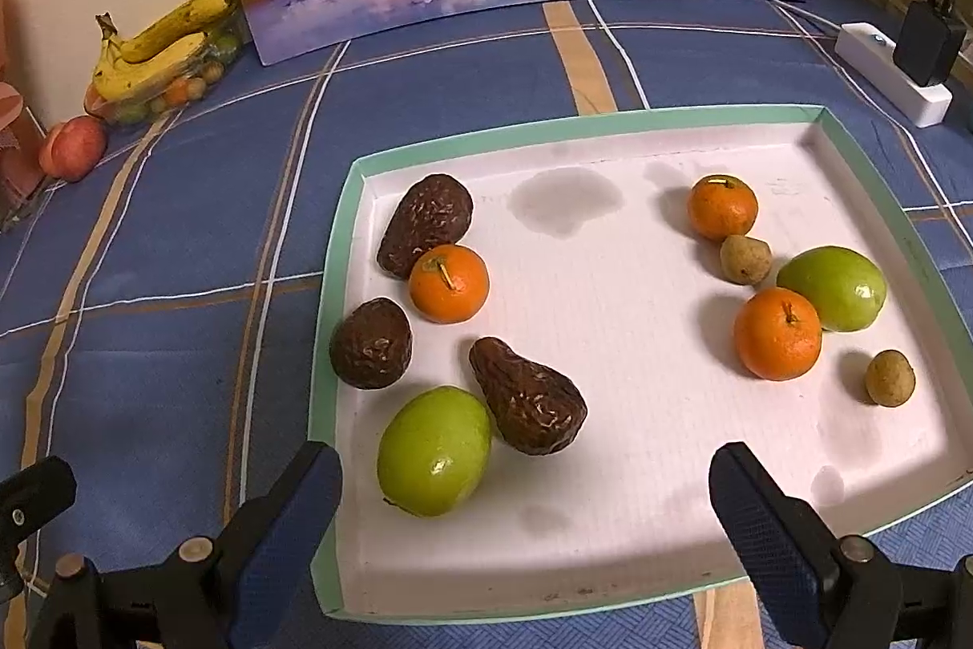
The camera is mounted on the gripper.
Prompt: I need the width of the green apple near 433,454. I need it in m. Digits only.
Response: 0.038

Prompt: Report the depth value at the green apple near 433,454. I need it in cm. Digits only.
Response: 16.3

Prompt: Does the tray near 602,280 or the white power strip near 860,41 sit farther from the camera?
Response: white power strip

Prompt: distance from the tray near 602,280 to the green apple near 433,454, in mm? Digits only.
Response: 118

